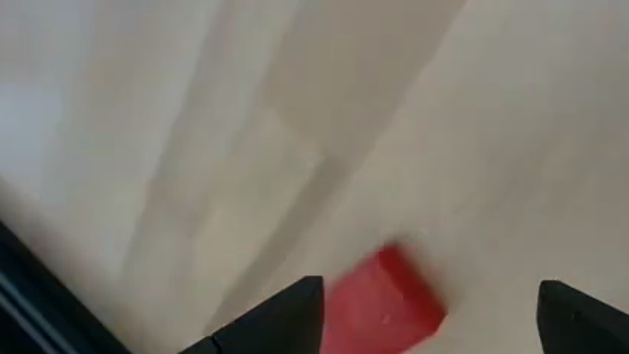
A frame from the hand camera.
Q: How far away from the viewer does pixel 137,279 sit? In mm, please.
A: 249
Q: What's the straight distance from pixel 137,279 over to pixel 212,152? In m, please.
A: 0.08
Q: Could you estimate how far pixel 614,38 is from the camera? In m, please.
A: 0.13
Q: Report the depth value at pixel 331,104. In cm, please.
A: 18
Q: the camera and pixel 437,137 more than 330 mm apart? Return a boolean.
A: False
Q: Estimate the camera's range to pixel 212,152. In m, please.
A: 0.21
